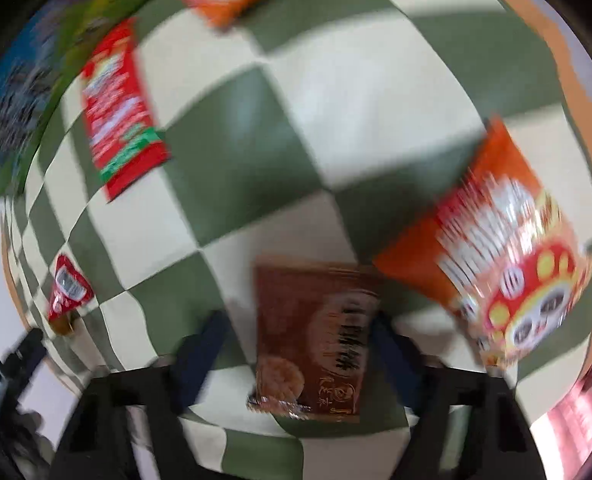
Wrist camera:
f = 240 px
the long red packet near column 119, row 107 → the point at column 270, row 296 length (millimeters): 160
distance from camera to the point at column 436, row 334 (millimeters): 106
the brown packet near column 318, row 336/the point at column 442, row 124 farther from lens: brown packet near column 318, row 336
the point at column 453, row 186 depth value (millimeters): 91
